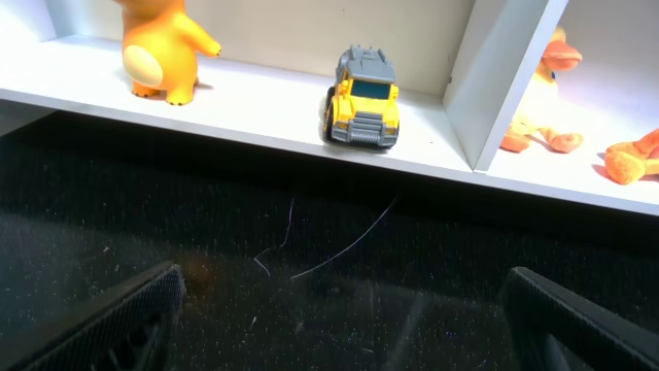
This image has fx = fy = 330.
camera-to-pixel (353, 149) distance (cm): 29.4
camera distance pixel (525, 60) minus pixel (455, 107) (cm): -13.1
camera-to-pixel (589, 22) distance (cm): 36.9
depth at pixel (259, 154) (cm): 44.3
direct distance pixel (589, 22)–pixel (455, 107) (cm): 17.7
